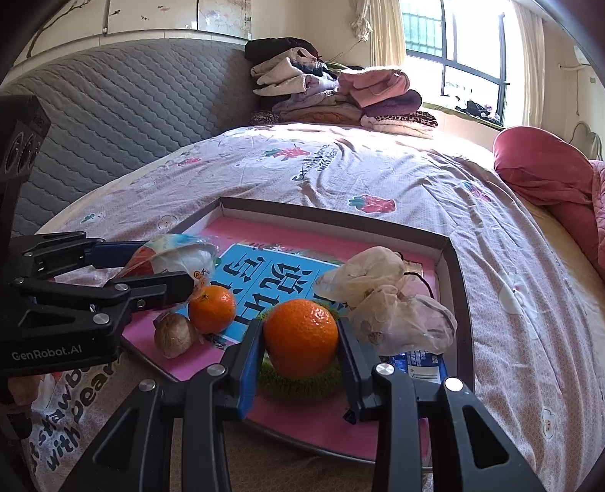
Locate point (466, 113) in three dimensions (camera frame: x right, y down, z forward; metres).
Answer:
(1.808, -1.520, 1.828)

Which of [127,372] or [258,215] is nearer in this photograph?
[127,372]

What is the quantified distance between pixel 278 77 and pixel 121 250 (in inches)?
49.47

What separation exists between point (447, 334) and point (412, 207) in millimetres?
266

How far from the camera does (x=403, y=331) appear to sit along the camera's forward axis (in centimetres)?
10.9

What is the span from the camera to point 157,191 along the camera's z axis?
0.416 metres

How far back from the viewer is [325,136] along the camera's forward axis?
68.8 cm

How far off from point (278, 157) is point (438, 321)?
0.492 metres

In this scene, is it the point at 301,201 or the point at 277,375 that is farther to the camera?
the point at 301,201

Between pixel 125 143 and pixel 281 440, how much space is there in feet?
2.943

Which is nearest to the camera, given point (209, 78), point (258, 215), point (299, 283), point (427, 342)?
point (427, 342)

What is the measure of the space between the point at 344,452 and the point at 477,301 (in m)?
0.190

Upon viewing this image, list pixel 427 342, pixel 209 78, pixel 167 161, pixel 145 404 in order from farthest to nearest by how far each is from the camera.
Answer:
pixel 209 78
pixel 167 161
pixel 427 342
pixel 145 404

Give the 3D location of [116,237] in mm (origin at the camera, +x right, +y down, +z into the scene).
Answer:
(-286, -20, 279)

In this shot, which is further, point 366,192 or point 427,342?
point 366,192

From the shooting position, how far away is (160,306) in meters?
0.103

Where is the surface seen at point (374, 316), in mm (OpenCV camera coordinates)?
(38, 36, 114)

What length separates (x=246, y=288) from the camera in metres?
0.206

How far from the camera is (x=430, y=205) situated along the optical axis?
34.2 centimetres

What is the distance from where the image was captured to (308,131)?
76.6 cm

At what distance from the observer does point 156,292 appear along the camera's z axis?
0.330 ft

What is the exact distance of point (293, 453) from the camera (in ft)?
0.311

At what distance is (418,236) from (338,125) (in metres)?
0.994
